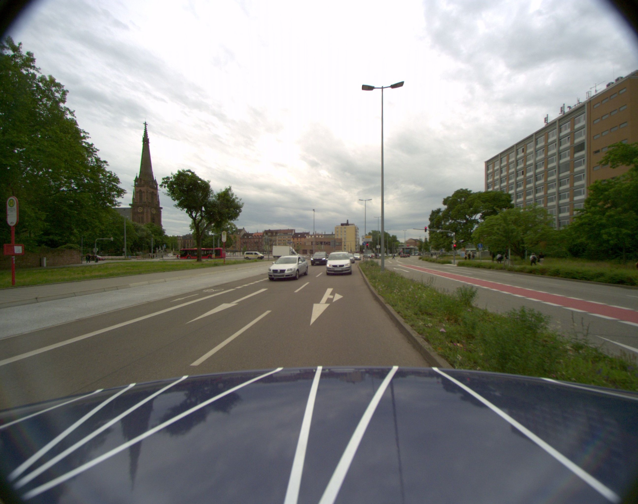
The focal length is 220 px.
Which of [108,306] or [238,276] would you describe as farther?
[238,276]

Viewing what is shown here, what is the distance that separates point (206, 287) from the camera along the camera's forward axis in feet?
39.0

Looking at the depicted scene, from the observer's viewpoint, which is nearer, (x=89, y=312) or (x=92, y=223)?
(x=89, y=312)

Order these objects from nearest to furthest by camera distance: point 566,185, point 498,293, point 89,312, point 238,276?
point 89,312, point 498,293, point 238,276, point 566,185

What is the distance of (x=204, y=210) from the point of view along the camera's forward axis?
27.5 meters

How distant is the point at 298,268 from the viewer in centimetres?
1375

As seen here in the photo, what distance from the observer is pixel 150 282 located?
1179cm

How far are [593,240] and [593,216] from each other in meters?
2.00

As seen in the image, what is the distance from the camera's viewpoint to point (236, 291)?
10.4 m

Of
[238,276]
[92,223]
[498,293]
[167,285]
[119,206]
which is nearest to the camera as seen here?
[498,293]

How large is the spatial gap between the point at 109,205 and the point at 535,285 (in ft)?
147

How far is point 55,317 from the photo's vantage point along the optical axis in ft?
21.2

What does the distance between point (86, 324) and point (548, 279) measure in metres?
24.8

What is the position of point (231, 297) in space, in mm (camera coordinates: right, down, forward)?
(-3568, 1717, 8967)

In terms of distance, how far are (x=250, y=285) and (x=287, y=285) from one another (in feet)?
6.95

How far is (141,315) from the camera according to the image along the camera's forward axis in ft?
21.8

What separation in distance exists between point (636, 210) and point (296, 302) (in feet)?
102

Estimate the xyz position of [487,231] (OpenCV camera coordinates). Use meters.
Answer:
(23.96, -3.29, 32.14)

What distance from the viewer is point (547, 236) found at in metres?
28.0

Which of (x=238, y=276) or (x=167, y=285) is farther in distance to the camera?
(x=238, y=276)

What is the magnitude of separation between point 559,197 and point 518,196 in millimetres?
14276

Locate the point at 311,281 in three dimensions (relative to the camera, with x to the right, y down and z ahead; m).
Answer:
(-0.50, 1.60, 13.19)

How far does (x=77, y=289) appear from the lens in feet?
31.8
